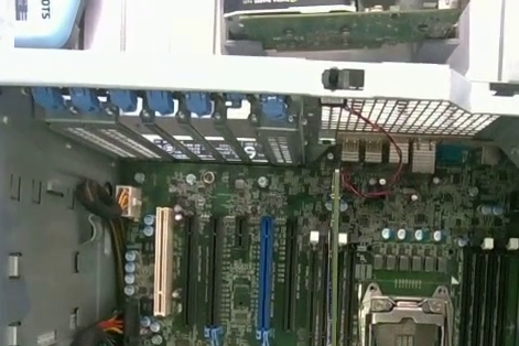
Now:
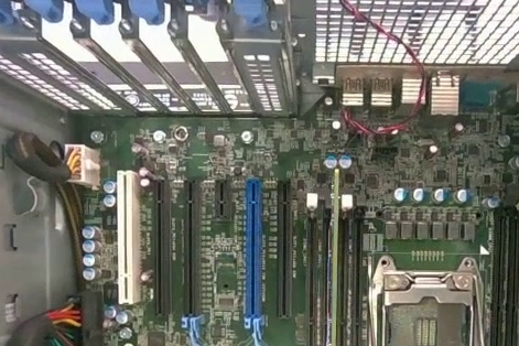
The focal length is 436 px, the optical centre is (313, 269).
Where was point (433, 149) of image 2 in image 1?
[414, 197]
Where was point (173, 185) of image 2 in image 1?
[200, 219]
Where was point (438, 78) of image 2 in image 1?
[418, 143]
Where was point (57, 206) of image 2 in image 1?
[106, 234]
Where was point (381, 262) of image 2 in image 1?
[370, 288]
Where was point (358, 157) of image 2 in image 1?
[353, 200]
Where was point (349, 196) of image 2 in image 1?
[345, 234]
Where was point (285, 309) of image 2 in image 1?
[290, 324]
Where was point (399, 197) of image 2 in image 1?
[385, 236]
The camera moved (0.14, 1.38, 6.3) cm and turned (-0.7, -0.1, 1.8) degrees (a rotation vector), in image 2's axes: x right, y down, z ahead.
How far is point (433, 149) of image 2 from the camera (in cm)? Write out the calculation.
In image 1: (414, 197)
Lens distortion: small
Corrected for the turn = (414, 197) rotated by (0.7, 0.1, -1.8) degrees = (413, 188)
Disparity in y = 188 - 149 = 39 px
Pixels from centre = 188 - 269 = -81 px
Depth = (focal length · move down - pixels from centre · move ahead) / disparity = (436 · 1.38 - (-81) · 6.3) / 39 = (601.68 - (-510.3)) / 39 = 1111.98 / 39 = 28.5 cm
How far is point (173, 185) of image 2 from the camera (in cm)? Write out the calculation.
In image 1: (200, 219)
Lens distortion: small
Corrected for the turn = (200, 219) rotated by (0.7, 0.1, -1.8) degrees = (199, 217)
Disparity in y = 217 - 185 = 32 px
Pixels from centre = 217 - 269 = -52 px
Depth = (focal length · move down - pixels from centre · move ahead) / disparity = (436 · 1.38 - (-52) · 6.3) / 32 = (601.68 - (-327.6)) / 32 = 929.28 / 32 = 29.0 cm
